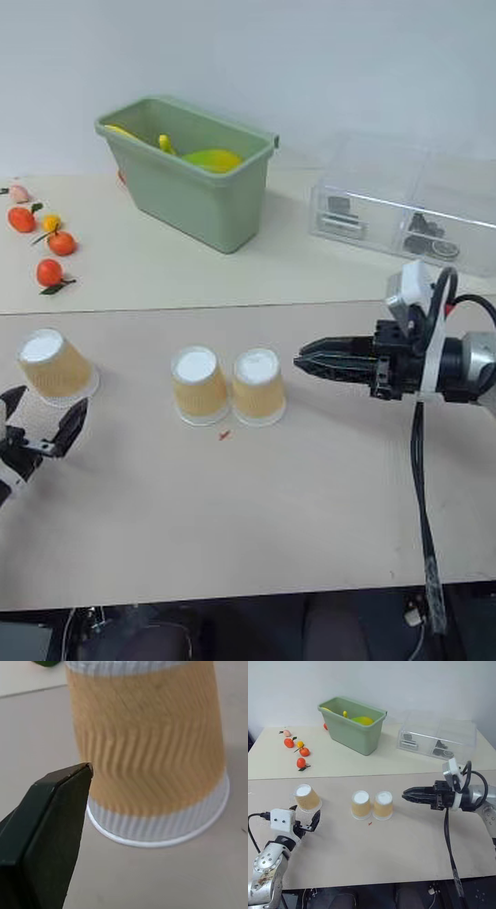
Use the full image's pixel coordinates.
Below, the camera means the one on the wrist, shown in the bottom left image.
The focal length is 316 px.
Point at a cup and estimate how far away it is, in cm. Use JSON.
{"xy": [146, 726], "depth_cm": 12.9}
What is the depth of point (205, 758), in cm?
14.8
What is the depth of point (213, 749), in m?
0.152
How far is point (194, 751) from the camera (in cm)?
14.1
